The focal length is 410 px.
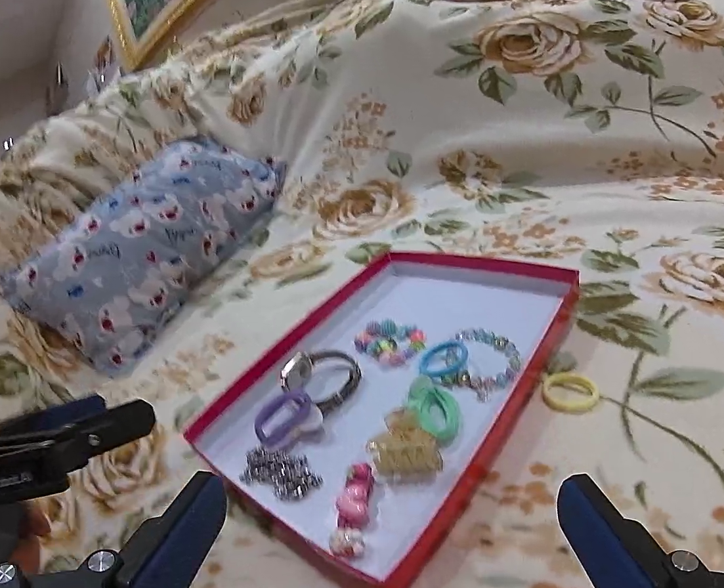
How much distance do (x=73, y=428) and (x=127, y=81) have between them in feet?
3.482

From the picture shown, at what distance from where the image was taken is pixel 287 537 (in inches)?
7.87

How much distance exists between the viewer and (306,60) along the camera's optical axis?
0.709 meters

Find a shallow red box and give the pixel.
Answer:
(377,568)

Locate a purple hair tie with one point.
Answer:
(283,414)

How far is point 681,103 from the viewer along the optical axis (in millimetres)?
387

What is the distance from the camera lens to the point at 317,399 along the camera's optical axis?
31.2cm

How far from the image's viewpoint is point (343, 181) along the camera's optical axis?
703 mm

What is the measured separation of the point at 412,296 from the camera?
40.2 cm

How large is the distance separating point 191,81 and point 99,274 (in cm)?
61.5

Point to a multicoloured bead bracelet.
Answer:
[389,341]

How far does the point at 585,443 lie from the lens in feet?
0.640

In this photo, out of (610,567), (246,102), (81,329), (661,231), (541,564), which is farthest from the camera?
(246,102)

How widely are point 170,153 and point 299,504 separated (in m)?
0.786

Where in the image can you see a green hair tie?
(434, 411)

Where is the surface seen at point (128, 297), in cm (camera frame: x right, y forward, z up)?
(-38.2, 58.7, 0.8)

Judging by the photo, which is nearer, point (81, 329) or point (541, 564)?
point (541, 564)

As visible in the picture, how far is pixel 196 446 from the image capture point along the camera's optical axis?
291mm

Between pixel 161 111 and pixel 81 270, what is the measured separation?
511 millimetres

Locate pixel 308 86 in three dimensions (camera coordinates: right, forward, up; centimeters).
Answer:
(-10.8, 72.1, 41.2)

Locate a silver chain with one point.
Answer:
[281, 472]

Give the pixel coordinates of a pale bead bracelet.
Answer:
(492, 359)

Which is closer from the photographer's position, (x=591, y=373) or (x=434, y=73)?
(x=591, y=373)
